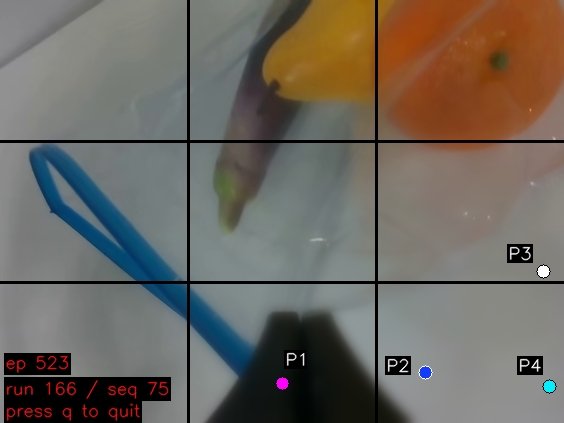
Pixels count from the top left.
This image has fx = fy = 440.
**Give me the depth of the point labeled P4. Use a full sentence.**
The distance between the lens and the point labeled P4 is 17.7cm.

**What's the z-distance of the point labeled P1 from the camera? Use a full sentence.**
From the viewpoint of this photo, the point labeled P1 is 8.2cm away.

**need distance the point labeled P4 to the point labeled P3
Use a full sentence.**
The direct distance between the point labeled P4 and the point labeled P3 works out to 4.5cm.

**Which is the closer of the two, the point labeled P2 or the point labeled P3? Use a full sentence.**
The nearer to the camera, of the point labeled P2 and the point labeled P3, is the point labeled P3.

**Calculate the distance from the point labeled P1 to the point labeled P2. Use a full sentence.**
In the real scene, the point labeled P1 and the point labeled P2 are separated by 15.5cm, point to point.

